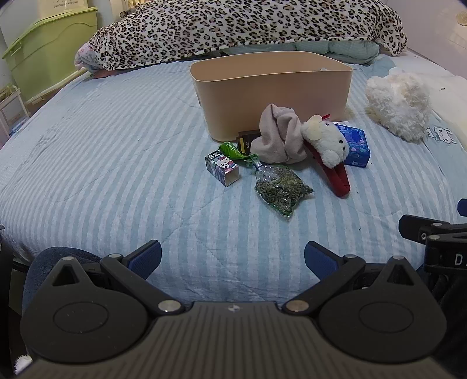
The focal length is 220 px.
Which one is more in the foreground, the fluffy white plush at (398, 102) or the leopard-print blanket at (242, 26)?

the fluffy white plush

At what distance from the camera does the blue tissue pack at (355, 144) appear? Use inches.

11.2 inches

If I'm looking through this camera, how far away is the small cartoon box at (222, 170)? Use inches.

11.5 inches

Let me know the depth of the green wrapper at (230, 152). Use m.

0.311 metres

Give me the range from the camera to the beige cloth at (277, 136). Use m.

0.278 metres

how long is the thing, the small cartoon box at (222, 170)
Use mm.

57 millimetres

